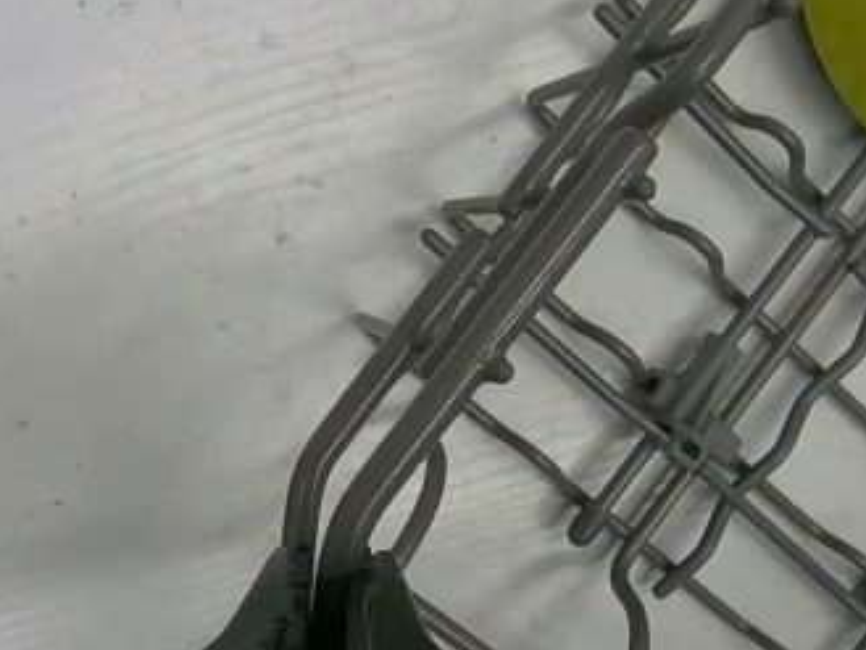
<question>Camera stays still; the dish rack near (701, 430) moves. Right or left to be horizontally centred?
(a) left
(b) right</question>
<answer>a</answer>
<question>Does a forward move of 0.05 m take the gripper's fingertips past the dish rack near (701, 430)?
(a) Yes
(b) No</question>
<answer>b</answer>
